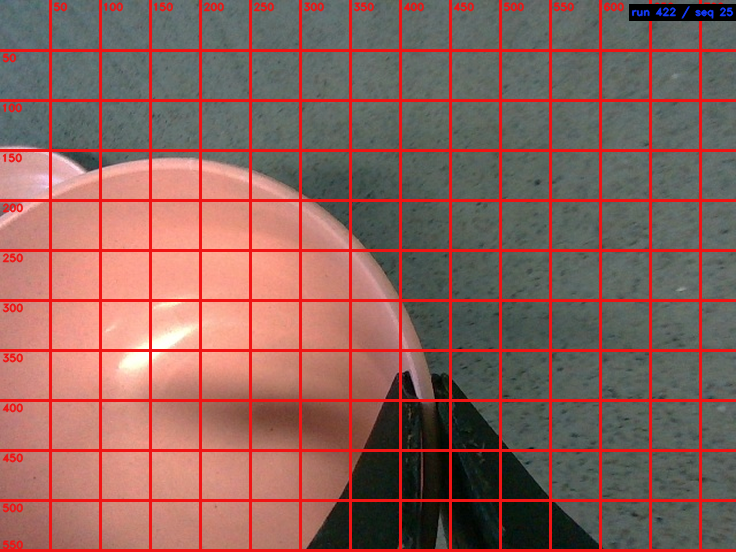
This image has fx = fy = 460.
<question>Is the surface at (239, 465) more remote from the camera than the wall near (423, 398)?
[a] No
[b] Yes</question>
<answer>b</answer>
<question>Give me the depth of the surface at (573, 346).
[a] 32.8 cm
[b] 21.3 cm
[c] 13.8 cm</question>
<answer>b</answer>
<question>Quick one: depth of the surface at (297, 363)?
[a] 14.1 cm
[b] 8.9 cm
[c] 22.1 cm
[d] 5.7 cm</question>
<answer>a</answer>
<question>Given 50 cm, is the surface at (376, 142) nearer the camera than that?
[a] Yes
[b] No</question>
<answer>a</answer>
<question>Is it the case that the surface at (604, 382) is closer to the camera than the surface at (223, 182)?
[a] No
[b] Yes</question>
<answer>a</answer>
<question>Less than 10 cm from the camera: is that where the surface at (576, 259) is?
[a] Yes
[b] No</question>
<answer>b</answer>
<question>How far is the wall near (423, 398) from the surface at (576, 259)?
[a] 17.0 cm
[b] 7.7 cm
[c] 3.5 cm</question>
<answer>a</answer>
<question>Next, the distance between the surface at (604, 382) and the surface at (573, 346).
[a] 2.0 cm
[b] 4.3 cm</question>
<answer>a</answer>
